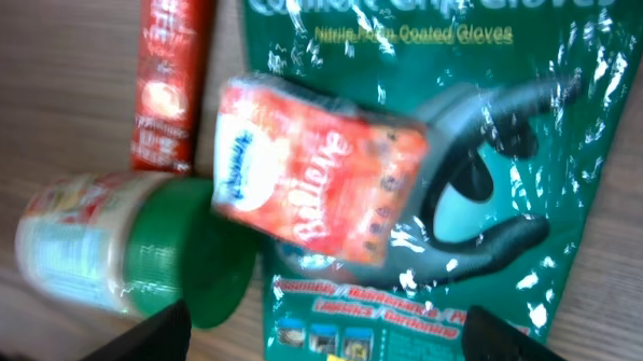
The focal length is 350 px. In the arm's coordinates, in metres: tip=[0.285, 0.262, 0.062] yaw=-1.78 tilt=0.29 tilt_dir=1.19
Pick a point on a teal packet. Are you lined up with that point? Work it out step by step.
Teal packet: pixel (507, 70)
Spot straight below the gripper: (355, 251)
Offset right in the image ≈ 0.043 m
Offset up in the image ≈ 0.063 m
Image right, in the arm's axes = (cos(yaw), sin(yaw)) = (cos(-1.78), sin(-1.78)) = (-0.208, -0.978)
Image up, in the arm's axes = (-sin(yaw), cos(yaw)) = (0.978, -0.208)
Move = offset right * image right + offset up * image up = 0.043 * (-0.208, -0.978) + 0.063 * (0.978, -0.208) = (0.053, -0.055) m
New position = tip + move = (0.285, 0.262) + (0.053, -0.055) = (0.338, 0.207) m
Distance to move = sqrt(0.053^2 + (-0.055)^2) = 0.076 m
Lined up (within 0.02 m)? 0.076 >= 0.02, so no
